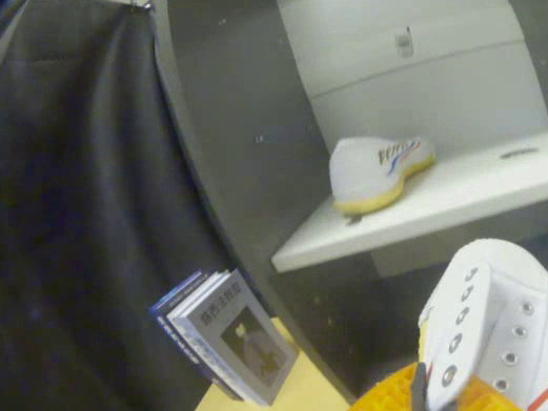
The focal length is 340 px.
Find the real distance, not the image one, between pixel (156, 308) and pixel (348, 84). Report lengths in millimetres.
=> 514
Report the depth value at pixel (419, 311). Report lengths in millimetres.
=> 413
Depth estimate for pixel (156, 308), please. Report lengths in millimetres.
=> 559
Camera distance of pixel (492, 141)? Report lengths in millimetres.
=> 411
